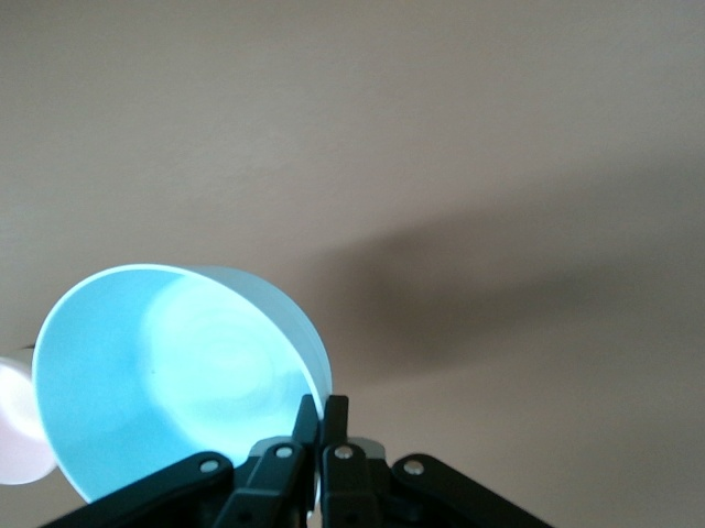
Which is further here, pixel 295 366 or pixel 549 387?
pixel 549 387

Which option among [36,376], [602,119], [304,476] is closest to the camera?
[304,476]

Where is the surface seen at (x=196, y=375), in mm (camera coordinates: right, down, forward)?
(-74, 51, 197)

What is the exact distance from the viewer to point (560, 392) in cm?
35.7

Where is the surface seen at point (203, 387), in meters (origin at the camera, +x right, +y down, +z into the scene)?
(-0.071, 0.057, 0.198)

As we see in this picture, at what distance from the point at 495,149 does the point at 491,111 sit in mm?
27

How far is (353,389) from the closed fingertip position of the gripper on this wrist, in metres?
0.22

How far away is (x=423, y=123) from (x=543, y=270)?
14.8 centimetres

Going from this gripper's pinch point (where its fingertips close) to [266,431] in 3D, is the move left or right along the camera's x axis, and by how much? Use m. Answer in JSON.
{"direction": "left", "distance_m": 0.030}

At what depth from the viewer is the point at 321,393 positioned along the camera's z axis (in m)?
0.15

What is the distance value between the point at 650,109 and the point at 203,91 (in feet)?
1.09

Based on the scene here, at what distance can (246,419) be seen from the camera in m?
0.20

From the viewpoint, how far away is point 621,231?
32.3cm

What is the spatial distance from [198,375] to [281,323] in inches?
3.06

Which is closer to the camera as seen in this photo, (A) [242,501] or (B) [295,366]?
(A) [242,501]

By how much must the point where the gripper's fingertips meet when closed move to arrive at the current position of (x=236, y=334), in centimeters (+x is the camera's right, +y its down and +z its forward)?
(-4.3, -2.8, 2.8)

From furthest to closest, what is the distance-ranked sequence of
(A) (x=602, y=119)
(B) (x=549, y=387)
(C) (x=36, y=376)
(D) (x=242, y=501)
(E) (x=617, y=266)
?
(B) (x=549, y=387)
(E) (x=617, y=266)
(A) (x=602, y=119)
(C) (x=36, y=376)
(D) (x=242, y=501)

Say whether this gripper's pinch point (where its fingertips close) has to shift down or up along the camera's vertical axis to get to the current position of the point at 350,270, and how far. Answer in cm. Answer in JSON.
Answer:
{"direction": "up", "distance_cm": 5.6}

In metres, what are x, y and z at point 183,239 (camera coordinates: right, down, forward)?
(-0.145, -0.022, 0.360)

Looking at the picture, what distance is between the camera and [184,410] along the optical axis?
0.20 meters

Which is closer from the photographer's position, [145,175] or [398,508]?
[398,508]

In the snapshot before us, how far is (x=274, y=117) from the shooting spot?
13.02 inches

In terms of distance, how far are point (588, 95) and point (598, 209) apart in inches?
3.31

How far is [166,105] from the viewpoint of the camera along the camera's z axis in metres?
0.34

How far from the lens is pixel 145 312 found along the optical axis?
0.19 meters

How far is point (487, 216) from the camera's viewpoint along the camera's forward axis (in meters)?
0.33

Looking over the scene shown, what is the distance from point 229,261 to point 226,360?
0.18 metres
